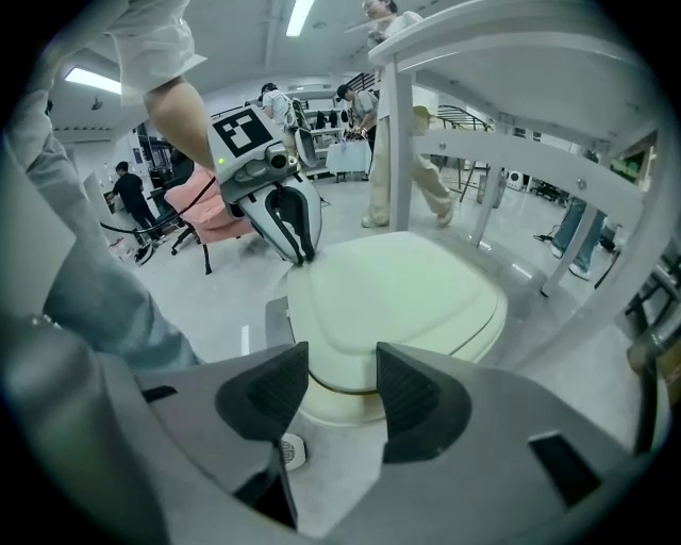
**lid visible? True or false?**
True.

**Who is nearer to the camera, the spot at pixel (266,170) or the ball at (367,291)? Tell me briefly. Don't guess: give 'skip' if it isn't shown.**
skip

